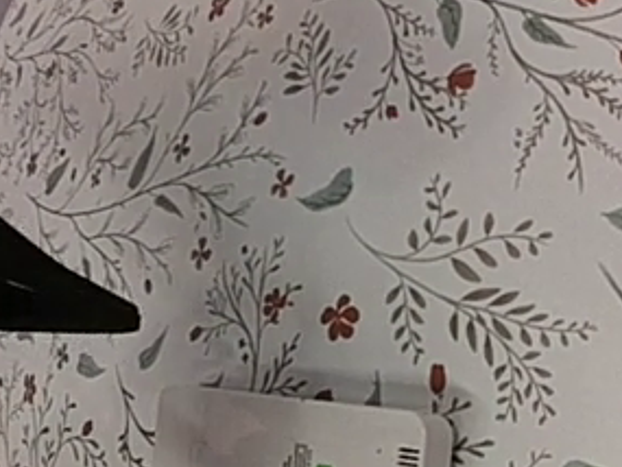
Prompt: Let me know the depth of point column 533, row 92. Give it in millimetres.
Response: 228 millimetres

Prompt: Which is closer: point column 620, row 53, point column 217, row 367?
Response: point column 620, row 53

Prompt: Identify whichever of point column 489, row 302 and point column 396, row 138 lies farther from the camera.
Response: point column 396, row 138

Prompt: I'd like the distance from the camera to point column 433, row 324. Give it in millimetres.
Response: 233 millimetres

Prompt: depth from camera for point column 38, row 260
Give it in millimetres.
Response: 248 millimetres

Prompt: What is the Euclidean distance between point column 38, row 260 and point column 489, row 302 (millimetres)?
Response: 152 millimetres

